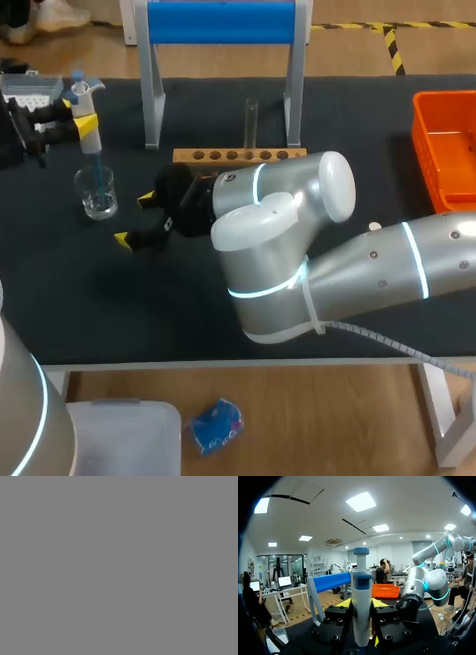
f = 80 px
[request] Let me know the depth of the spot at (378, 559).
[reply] Depth: 5.59m.
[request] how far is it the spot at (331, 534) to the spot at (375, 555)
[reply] roughly 3.48m
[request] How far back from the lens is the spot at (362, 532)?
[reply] The depth is 3.50m.
